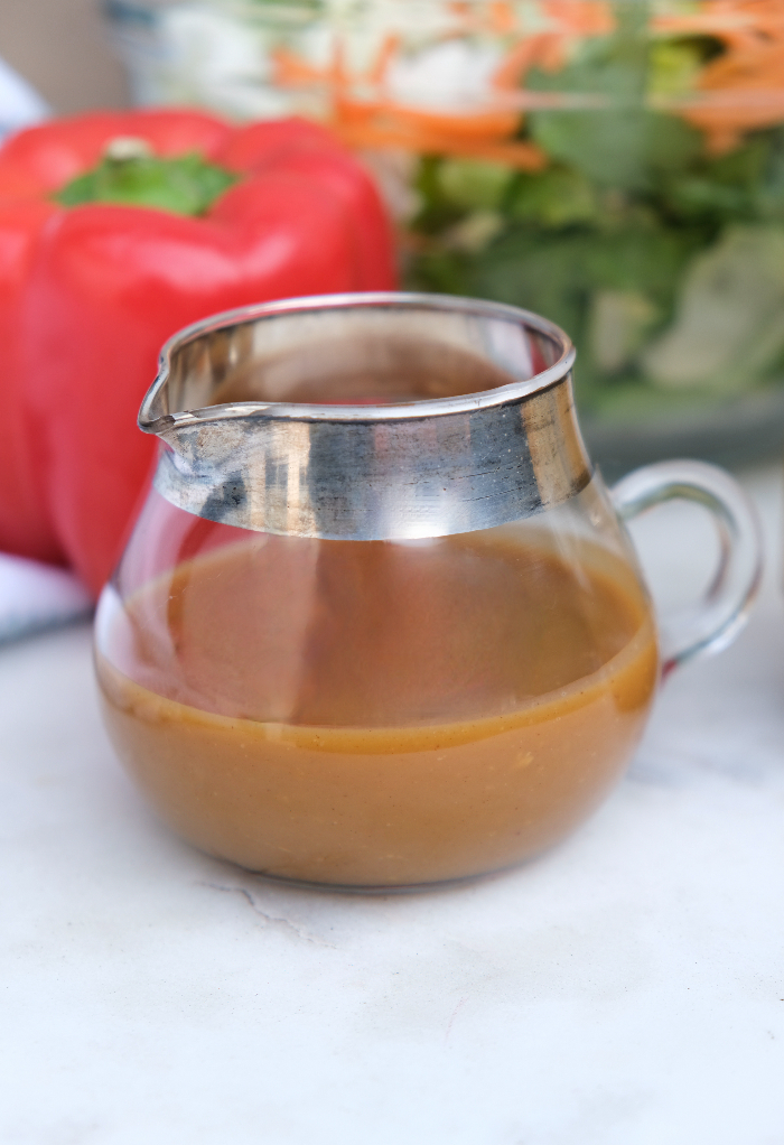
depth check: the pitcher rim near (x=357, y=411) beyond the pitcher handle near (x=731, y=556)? Nope
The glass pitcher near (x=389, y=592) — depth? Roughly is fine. Roughly 12 inches
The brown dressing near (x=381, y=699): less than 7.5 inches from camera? Nope
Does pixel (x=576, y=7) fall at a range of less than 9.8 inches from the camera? Nope
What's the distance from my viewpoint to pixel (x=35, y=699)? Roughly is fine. Roughly 15 inches
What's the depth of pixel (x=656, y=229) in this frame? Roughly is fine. Roughly 17 inches
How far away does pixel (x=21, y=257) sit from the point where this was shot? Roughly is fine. Roughly 16 inches
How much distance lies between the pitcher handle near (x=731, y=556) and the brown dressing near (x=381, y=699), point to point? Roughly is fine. Roughly 3 inches
